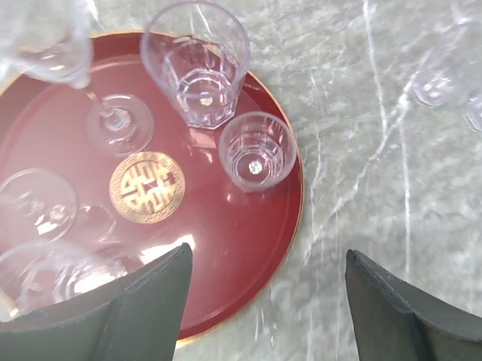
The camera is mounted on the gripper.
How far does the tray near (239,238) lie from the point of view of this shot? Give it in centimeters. 34.4
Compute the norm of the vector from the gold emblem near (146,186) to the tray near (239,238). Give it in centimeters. 10.4
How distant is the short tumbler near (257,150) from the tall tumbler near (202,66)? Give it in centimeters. 10.3
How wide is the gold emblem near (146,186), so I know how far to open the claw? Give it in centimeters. 7.1
